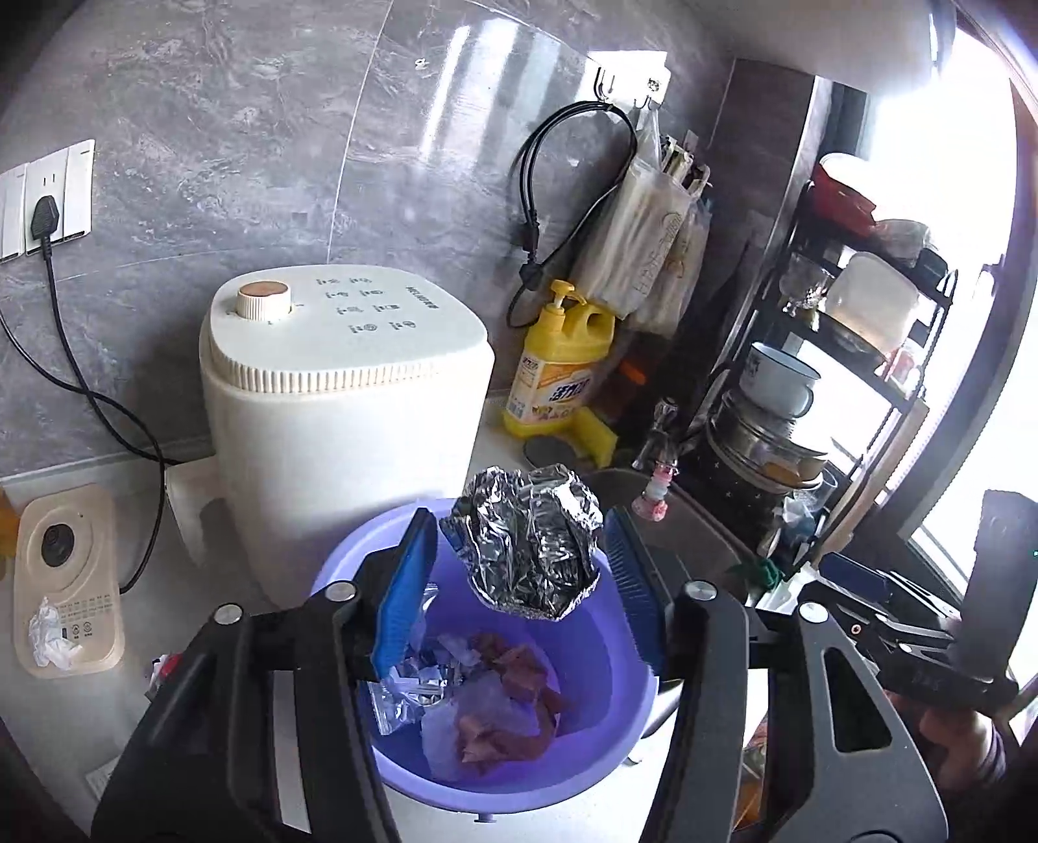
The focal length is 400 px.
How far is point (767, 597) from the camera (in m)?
0.45
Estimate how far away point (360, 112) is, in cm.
26.9
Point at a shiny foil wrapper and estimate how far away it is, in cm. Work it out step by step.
Pixel: (520, 531)
Opposite edges: (445, 535), (594, 544)
Size in the image = √((594 − 445)² + (544 − 535)²) = 149 px
True size ≈ 4.5 cm
Distance = focal length × true size / size in the image = 400 × 4.5 / 149 = 12.1 cm
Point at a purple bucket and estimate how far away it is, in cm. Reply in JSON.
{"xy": [607, 686], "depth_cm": 20.5}
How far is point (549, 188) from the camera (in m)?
0.44
